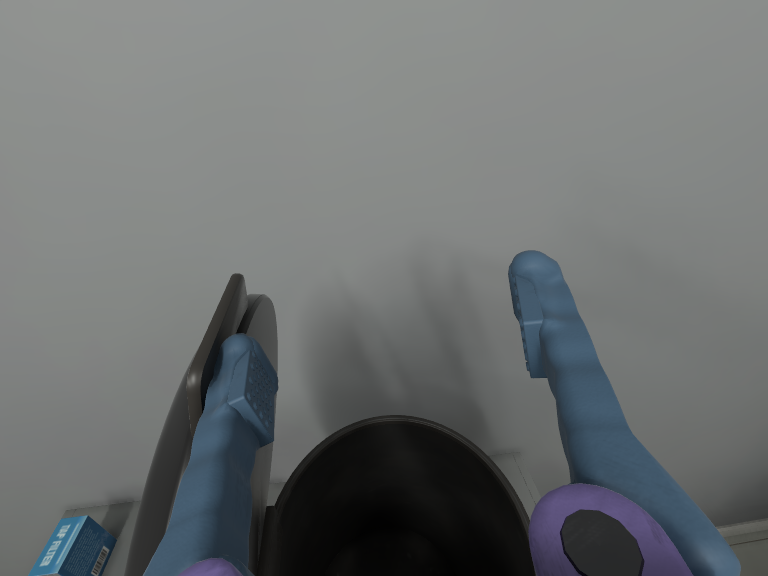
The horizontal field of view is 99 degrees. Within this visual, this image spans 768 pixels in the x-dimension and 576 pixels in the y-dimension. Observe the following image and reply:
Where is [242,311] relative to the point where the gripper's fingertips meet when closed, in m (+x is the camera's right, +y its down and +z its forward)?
(-0.071, -0.002, 0.030)

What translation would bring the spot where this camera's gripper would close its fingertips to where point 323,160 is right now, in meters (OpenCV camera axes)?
(-0.060, -0.140, 0.189)

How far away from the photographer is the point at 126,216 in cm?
33.0

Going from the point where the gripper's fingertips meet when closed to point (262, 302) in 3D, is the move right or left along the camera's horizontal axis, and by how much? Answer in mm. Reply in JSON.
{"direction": "left", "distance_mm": 74}

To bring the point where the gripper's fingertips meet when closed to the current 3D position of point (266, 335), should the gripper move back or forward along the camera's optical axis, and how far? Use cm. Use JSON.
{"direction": "forward", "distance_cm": 9.4}

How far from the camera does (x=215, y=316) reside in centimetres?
13.2

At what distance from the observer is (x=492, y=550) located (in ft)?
1.274

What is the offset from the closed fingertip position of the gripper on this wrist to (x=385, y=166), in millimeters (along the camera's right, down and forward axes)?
(1, -138, 200)

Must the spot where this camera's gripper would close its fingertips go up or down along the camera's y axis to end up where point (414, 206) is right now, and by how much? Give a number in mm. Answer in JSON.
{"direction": "up", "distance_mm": 104}

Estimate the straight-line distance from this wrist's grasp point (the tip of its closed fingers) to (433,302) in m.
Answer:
0.319

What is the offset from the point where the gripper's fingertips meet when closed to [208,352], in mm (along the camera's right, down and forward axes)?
(-63, 9, -18)

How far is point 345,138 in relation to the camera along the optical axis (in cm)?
31.5

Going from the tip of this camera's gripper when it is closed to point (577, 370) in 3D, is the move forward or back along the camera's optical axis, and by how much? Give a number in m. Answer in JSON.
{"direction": "back", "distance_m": 0.061}

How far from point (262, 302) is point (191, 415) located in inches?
3.76

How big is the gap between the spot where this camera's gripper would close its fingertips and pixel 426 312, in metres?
0.327

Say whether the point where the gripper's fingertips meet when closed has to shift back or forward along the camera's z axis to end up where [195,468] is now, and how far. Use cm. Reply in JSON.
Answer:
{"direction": "back", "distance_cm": 5.2}

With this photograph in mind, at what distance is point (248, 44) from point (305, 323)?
29.9cm

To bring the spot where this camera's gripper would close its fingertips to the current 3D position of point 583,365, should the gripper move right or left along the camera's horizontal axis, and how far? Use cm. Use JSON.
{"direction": "right", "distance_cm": 4.6}

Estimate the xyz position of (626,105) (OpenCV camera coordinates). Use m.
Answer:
(0.245, -0.184, 0.332)
